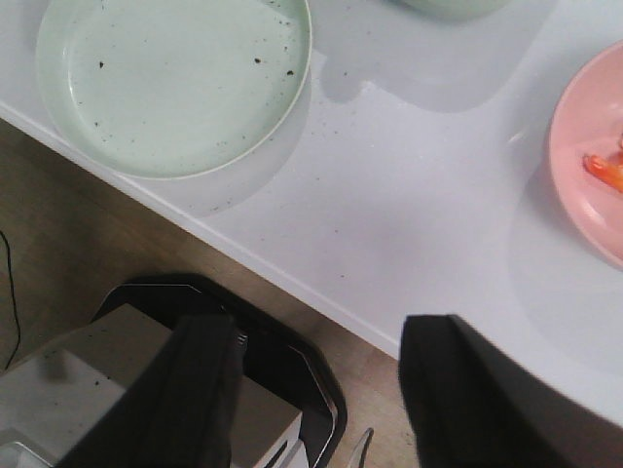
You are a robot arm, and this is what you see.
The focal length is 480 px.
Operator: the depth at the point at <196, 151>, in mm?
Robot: Roughly 324 millimeters from the viewpoint.
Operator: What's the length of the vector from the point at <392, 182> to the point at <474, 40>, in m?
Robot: It comes to 0.112 meters.
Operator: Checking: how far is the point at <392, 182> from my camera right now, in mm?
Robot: It's roughly 316 millimeters from the lens.
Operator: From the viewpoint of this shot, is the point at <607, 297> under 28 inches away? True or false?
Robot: true
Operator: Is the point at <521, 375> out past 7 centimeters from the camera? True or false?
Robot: true
